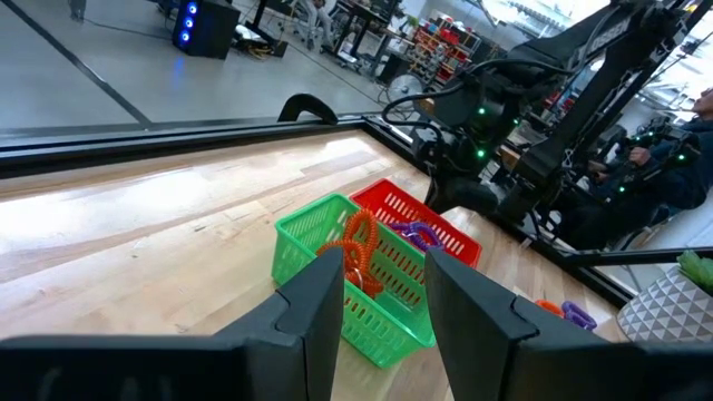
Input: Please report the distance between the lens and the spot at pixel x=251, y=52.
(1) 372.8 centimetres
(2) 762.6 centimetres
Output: 1
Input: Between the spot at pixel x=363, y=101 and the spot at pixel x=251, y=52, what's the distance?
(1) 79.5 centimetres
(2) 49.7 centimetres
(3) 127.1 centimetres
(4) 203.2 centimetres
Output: 3
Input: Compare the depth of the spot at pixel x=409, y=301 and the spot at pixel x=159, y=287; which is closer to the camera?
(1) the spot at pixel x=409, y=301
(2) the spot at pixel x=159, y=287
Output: 2
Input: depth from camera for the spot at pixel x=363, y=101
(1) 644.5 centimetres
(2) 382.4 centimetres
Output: 2
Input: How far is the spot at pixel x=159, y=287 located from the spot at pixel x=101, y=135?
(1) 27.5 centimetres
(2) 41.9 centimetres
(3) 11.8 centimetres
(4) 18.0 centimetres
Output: 4
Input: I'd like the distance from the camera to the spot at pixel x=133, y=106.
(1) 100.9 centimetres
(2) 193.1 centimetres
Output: 2
